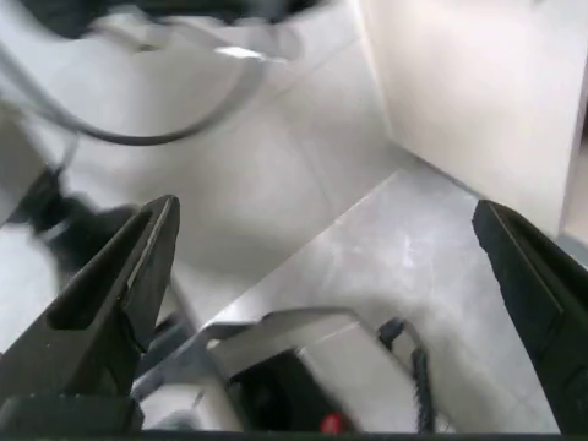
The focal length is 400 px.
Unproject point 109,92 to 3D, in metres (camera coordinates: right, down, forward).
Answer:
(-0.291, -0.203, 0.639)

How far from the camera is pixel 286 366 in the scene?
27.73 inches

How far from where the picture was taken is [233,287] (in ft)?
3.324

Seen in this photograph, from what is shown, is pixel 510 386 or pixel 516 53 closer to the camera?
pixel 516 53

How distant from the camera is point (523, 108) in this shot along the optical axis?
538 mm

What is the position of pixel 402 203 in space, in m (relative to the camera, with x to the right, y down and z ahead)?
(0.269, -0.041, 0.994)

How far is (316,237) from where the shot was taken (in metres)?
1.055

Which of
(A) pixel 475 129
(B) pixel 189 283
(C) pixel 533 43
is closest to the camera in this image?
(C) pixel 533 43

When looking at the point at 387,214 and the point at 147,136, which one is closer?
the point at 147,136

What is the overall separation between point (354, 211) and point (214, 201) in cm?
37.9

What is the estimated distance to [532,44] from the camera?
0.458 meters

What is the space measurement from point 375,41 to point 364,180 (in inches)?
14.62

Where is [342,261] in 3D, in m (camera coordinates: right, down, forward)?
(0.119, 0.100, 0.986)

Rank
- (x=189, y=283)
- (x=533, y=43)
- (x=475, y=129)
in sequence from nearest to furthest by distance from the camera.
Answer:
(x=533, y=43) < (x=475, y=129) < (x=189, y=283)

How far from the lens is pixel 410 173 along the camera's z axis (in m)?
1.022

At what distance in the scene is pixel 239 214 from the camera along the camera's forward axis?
0.896m

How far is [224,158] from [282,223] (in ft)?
0.790

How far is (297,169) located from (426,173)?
1.108 feet

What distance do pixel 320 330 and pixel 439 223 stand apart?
0.405 metres

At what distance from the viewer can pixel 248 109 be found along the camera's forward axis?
0.769 m

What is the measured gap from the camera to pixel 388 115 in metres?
0.888

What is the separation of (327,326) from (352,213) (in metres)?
0.406

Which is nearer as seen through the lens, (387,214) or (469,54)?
(469,54)
